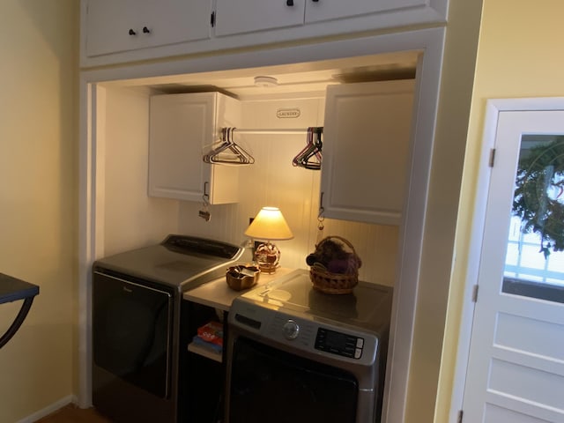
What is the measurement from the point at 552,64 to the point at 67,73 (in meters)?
2.62

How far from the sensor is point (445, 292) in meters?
1.14

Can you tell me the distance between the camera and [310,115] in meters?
2.07

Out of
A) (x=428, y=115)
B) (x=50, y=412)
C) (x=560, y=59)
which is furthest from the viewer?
(x=50, y=412)

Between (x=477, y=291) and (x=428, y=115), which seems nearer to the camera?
(x=428, y=115)

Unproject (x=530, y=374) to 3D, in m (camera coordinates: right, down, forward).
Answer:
(1.38, 0.90, 1.94)

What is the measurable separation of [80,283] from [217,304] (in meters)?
1.02

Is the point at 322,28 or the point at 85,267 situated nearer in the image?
the point at 322,28

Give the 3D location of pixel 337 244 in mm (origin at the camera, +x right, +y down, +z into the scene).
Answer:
(278, 164, 1736)

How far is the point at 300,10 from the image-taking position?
1276 mm

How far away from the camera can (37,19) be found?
6.01 feet

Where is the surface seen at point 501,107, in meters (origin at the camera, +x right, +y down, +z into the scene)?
(1.20, -0.57, 1.91)

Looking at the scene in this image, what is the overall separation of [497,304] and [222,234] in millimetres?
1757

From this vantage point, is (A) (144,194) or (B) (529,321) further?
(A) (144,194)

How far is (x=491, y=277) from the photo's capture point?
2.00 metres

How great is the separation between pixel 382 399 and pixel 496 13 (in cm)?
205

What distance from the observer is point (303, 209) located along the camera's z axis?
2.14m

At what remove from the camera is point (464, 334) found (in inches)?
81.7

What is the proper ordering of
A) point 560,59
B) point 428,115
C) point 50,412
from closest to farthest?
1. point 428,115
2. point 560,59
3. point 50,412

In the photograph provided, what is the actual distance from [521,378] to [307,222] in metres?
1.48

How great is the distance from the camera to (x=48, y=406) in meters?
2.10

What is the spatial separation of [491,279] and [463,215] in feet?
1.30

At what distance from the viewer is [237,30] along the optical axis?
1418 millimetres
